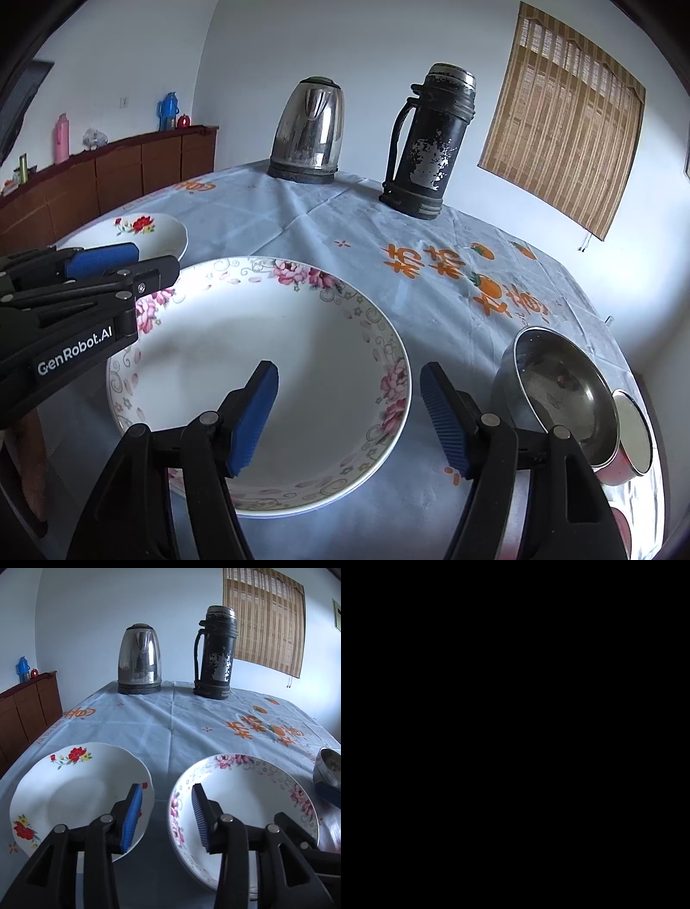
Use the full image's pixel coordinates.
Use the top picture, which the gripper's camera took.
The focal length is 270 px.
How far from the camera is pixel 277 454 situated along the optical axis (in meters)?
0.119

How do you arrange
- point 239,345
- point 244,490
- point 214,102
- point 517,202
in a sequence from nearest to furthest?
point 244,490 → point 239,345 → point 517,202 → point 214,102

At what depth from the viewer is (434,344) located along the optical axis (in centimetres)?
22.2

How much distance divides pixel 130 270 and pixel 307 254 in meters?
0.204

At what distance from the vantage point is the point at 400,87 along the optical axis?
51.15 inches

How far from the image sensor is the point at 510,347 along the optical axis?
0.498 ft

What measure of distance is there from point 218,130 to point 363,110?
134.9cm

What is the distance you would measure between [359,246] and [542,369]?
251mm

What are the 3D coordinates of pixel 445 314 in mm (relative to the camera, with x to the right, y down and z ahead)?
(101, 19, 261)

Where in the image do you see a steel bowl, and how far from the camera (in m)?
[556, 388], 0.156 m

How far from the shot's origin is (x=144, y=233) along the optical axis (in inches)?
8.86

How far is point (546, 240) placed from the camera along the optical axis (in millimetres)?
1475

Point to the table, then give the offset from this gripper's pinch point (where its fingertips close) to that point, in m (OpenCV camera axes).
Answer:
(346, 224), offset (-0.004, -0.143, 0.252)

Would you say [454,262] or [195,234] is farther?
[454,262]

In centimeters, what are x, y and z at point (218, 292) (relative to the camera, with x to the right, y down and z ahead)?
(-9.8, -0.3, 18.4)

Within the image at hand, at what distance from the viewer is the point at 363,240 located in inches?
13.76

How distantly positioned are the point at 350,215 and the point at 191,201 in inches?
10.38

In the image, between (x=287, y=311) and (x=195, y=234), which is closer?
(x=287, y=311)

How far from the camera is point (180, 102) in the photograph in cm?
159.0
